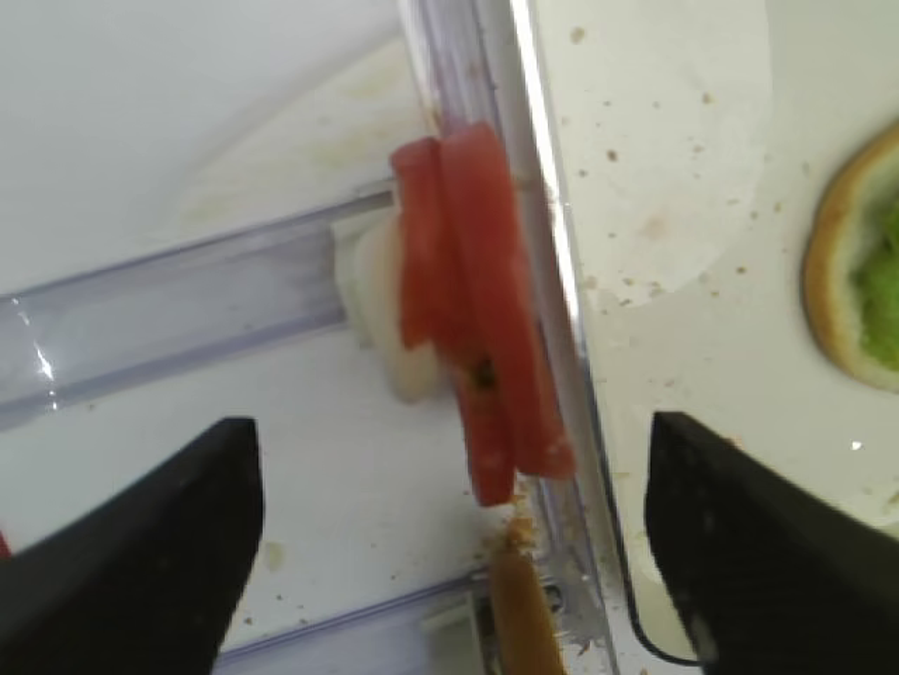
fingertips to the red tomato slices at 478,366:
3.2 cm
